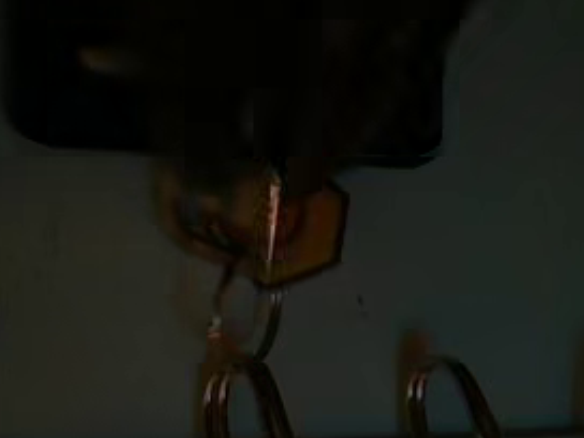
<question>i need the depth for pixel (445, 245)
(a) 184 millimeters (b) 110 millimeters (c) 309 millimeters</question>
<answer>a</answer>
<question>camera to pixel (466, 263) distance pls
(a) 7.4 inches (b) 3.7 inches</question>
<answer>a</answer>
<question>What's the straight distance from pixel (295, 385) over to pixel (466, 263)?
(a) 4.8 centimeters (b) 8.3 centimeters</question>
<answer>a</answer>
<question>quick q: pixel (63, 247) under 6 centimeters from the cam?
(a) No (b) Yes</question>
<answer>a</answer>
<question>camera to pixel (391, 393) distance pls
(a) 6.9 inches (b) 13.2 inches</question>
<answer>a</answer>
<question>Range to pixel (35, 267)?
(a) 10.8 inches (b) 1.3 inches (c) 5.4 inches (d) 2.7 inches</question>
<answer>c</answer>
